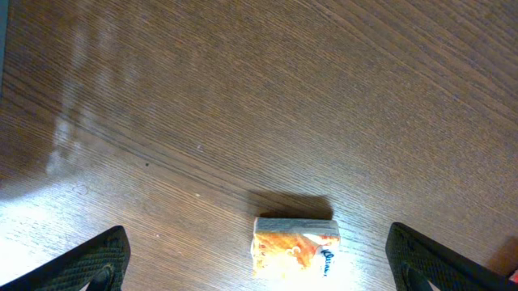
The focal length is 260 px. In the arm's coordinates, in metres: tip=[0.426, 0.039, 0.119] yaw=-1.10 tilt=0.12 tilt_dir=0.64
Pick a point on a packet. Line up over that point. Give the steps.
Packet: at (295, 243)
Going straight down, the gripper lands at: (261, 135)
Error right in the image ≈ 0.030 m
Error up in the image ≈ -0.086 m
Image right, in the arm's axes = (cos(yaw), sin(yaw)) = (cos(-1.10), sin(-1.10)) = (0.454, -0.891)
Image up, in the arm's axes = (-sin(yaw), cos(yaw)) = (0.891, 0.454)
Move = error right · image right + error up · image up = 0.030 · (0.454, -0.891) + (-0.086) · (0.891, 0.454) = (-0.063, -0.066) m
New position = tip + move = (0.426, 0.039) + (-0.063, -0.066) = (0.363, -0.027) m
Distance to move = √((-0.063)² + (-0.066)²) = 0.091 m
Lined up before the move (within 0.02 m)? 0.091 ≥ 0.02, so no
